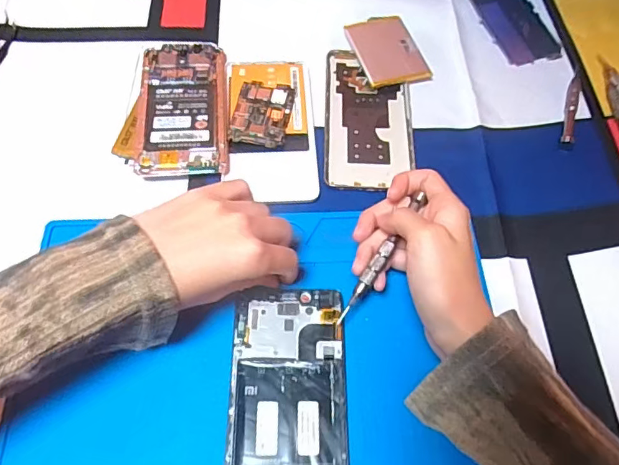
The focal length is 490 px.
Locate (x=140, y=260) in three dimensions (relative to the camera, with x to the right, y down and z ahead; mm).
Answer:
(-88, 14, 253)

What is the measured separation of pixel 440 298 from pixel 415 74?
24.8cm

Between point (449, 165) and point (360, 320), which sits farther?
point (449, 165)

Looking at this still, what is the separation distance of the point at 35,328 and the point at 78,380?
0.095 meters

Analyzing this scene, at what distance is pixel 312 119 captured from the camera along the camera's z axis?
0.419 meters

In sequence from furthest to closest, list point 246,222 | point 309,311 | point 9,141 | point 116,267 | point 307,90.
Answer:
1. point 9,141
2. point 307,90
3. point 309,311
4. point 246,222
5. point 116,267

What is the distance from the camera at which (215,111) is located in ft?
1.341

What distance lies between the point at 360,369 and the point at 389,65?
10.78 inches

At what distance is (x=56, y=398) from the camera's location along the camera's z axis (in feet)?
0.999

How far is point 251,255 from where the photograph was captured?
0.888 ft

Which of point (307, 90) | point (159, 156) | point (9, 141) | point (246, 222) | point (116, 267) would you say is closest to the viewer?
point (116, 267)

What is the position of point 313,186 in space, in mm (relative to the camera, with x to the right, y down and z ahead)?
(3, -37, 387)

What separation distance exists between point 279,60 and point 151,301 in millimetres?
285

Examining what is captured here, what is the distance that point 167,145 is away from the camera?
388mm

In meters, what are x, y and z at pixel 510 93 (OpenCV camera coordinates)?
(0.185, -0.127, 0.447)

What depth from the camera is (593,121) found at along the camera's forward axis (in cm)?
43.3

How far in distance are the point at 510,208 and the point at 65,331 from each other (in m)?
0.321

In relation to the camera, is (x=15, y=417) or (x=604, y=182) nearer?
(x=15, y=417)

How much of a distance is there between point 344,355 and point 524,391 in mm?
113

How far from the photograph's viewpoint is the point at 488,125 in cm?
42.5

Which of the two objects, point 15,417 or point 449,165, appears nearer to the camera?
point 15,417

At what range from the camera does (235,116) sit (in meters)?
0.411

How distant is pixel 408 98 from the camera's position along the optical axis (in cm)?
43.8
